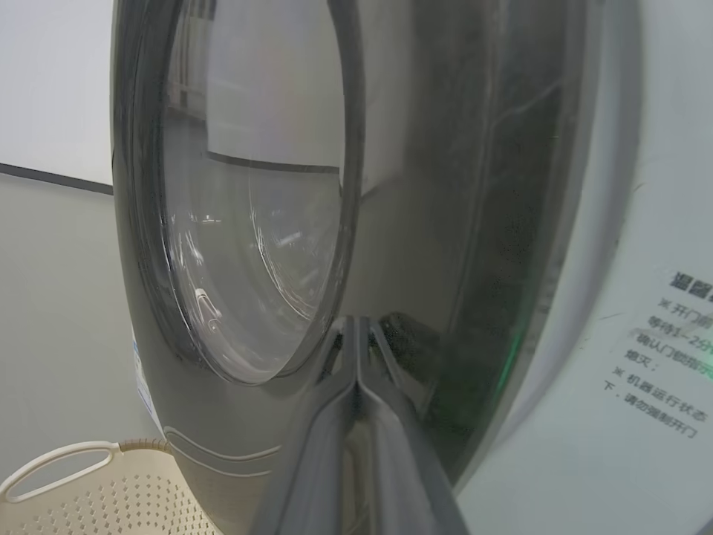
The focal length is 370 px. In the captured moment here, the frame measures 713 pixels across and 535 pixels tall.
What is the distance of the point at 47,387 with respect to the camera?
0.540 m

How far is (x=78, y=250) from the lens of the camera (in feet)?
3.024

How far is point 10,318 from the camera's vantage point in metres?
0.651

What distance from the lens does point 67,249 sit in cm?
91.0

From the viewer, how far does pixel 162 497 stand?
0.364 m

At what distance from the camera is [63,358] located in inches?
23.62

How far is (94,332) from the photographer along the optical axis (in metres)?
0.672

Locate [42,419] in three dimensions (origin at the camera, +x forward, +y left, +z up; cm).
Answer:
(49.2, 44.6, -21.7)

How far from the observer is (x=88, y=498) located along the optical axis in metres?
0.341

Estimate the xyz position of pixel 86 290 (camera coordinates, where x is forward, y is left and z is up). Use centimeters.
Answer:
(77.6, 59.4, -5.2)

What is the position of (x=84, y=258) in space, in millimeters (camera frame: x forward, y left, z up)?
(886, 684, 21)

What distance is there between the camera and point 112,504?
35.0 centimetres
